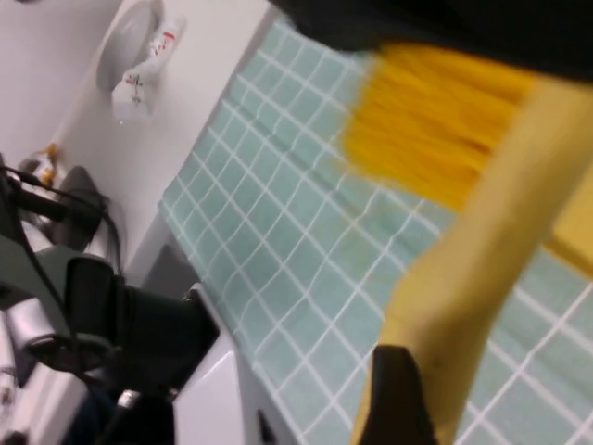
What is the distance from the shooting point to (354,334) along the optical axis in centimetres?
44.8

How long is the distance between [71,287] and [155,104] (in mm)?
448

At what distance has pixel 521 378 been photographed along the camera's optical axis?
34.5 centimetres

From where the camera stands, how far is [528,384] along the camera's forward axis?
13.42 inches

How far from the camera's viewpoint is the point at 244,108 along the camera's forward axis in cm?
68.0

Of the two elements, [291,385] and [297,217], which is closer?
[291,385]

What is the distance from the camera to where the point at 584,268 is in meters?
0.34

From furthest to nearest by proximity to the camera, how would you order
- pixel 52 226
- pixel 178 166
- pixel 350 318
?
pixel 52 226 → pixel 178 166 → pixel 350 318

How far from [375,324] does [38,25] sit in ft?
3.30

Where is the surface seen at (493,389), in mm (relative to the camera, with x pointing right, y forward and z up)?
(125, 355, -97)

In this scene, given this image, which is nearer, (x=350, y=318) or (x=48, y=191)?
(x=350, y=318)

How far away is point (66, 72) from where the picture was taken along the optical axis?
118.2 centimetres

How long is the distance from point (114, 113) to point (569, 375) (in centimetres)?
80.9

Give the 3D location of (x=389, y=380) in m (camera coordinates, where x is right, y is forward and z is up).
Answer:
(0.017, 0.098, -0.025)

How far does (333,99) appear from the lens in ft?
1.85

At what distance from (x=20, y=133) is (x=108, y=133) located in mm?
348

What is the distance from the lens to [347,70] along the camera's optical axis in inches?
22.10

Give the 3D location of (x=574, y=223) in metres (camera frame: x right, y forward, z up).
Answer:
(0.174, 0.351, 0.007)

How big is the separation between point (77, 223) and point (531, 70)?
925 mm

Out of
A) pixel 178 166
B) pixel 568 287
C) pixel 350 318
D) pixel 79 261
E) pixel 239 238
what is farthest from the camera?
pixel 178 166

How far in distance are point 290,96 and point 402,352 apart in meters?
0.54

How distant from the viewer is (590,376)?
0.32 metres

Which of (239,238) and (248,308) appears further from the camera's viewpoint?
(239,238)
